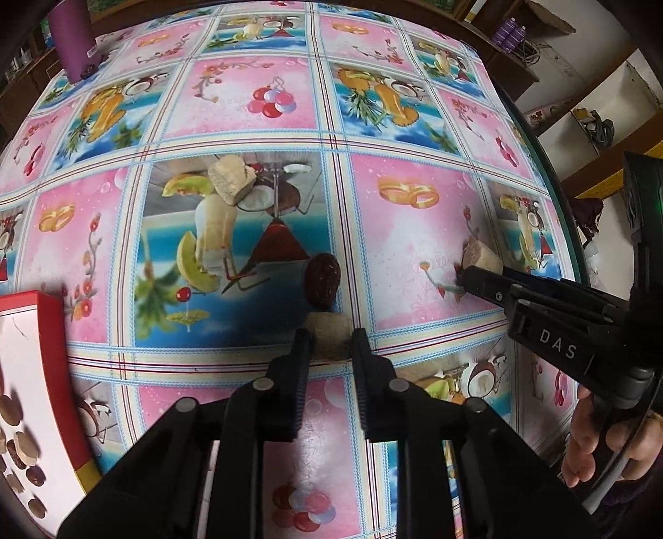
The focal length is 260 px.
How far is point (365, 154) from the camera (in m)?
0.177
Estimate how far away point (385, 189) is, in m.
0.172
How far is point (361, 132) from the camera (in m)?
0.182
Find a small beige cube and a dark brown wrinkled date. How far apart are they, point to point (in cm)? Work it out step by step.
Small beige cube: at (233, 180), depth ≈ 12.5 cm
Dark brown wrinkled date: at (323, 270), depth ≈ 13.4 cm
Offset across the image ≈ 6.9 cm
Depth offset = 13.4 − 12.5 = 0.9 cm
Distance = √(offset across the image² + depth offset²) = √(6.9² + 0.9²) = 7.0 cm
